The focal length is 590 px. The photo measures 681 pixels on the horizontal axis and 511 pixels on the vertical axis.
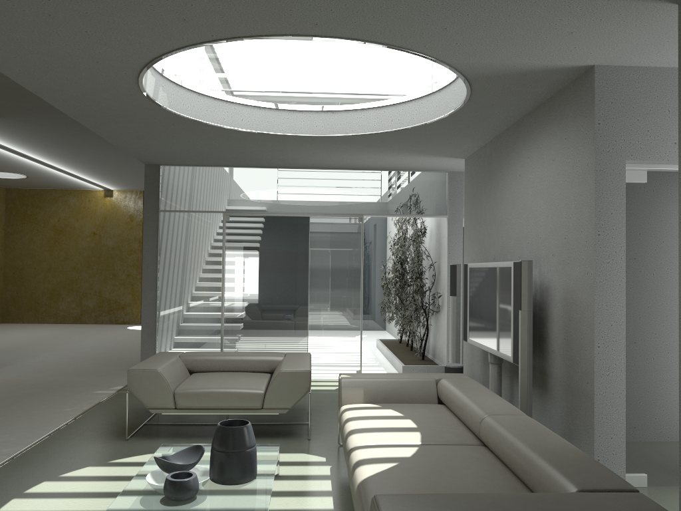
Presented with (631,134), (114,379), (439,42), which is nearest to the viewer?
(439,42)

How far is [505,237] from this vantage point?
17.7 feet

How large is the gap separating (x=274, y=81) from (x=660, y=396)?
375cm

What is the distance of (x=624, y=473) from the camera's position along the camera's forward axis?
367 centimetres

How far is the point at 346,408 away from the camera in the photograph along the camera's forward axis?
164 inches

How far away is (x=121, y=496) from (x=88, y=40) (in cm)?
255

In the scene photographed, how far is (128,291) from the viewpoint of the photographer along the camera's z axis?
47.5 ft

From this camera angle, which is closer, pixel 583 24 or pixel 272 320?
pixel 583 24

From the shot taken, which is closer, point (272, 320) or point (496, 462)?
point (496, 462)

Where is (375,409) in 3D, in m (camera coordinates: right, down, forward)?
(0.24, 1.06, 4.07)

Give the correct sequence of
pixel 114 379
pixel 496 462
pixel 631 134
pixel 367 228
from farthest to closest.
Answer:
pixel 367 228
pixel 114 379
pixel 631 134
pixel 496 462

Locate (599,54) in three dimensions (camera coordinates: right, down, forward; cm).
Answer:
(156, -121, 354)

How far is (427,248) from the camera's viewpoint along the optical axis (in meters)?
8.95

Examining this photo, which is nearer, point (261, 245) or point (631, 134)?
point (631, 134)

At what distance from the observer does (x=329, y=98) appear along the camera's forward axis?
5.45 meters

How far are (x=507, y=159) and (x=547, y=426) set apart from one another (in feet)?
7.75

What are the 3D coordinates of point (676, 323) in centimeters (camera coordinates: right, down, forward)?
(221, 45, 388)

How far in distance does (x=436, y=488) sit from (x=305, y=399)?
3.84 meters

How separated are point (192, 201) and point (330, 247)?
1849mm

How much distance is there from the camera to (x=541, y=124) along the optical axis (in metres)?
4.57

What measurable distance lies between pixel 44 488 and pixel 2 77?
4.30 m

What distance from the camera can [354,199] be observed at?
25.0ft

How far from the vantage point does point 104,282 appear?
14439mm
